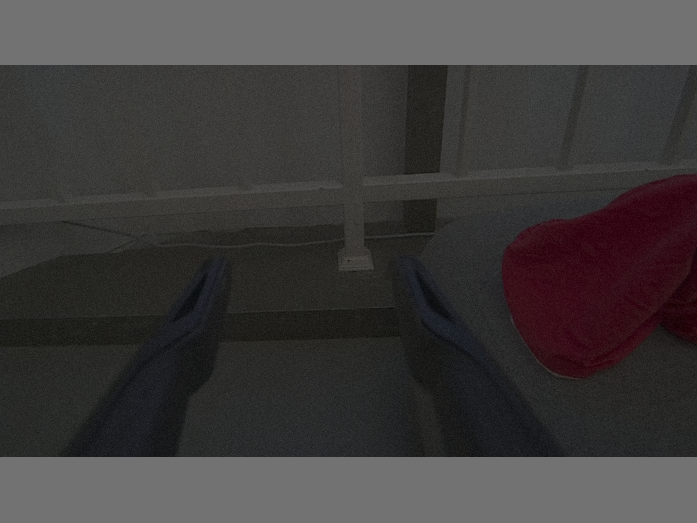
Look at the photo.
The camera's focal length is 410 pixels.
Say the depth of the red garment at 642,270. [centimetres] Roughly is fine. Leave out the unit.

27

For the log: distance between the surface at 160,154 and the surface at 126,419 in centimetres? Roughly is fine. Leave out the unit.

103

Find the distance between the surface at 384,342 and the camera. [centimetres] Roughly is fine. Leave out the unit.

78

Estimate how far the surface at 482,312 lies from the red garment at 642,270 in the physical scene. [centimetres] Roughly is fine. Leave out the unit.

13

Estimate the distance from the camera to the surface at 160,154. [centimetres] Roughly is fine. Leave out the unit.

95

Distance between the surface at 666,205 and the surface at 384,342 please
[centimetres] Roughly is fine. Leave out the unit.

56

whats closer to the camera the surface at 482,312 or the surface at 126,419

surface at 126,419

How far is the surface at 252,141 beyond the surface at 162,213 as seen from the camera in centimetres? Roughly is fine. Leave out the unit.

18

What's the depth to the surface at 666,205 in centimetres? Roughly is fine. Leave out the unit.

27

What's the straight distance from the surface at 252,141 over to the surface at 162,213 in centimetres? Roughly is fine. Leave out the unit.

30

